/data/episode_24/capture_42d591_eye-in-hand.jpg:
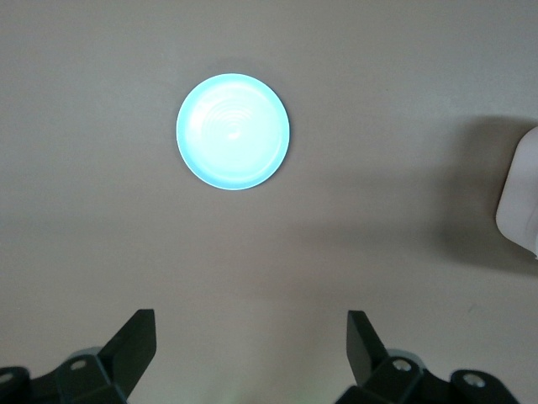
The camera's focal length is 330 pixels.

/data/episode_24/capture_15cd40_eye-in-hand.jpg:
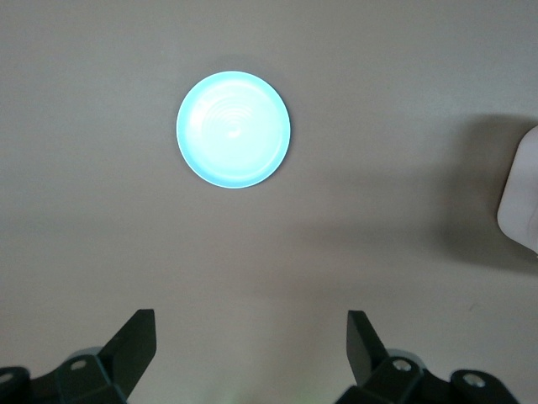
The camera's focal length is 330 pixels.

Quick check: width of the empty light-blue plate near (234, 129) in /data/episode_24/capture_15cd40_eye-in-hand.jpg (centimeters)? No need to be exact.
About 19 centimeters
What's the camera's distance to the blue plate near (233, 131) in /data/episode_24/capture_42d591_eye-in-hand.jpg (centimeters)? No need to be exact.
About 55 centimeters
